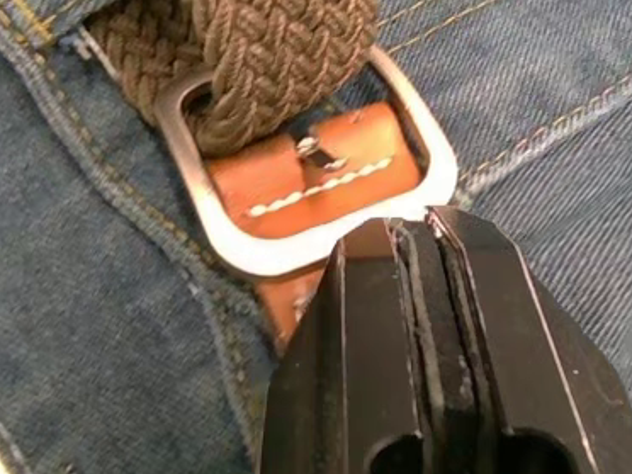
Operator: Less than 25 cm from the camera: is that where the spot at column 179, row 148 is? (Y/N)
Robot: Y
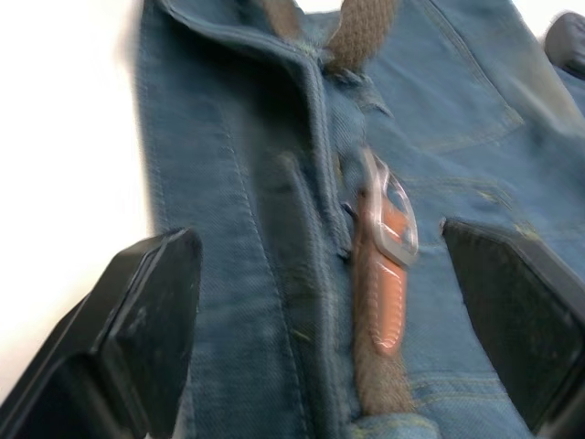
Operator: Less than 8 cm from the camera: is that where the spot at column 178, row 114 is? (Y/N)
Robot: N
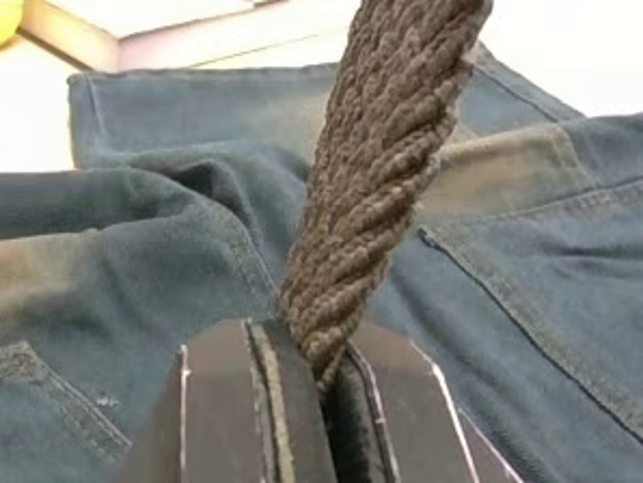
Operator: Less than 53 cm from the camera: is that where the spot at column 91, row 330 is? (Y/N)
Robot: Y
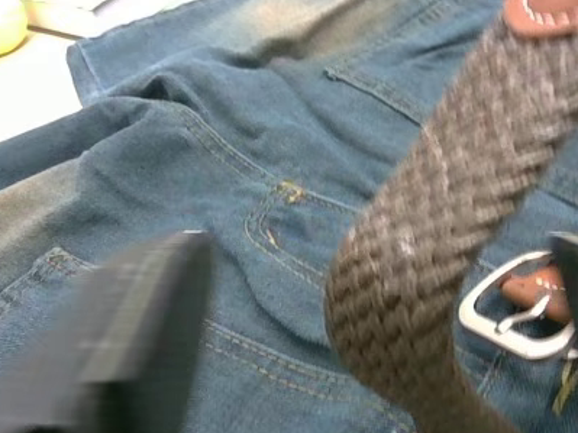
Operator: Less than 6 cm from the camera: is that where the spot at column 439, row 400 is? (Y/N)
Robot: N
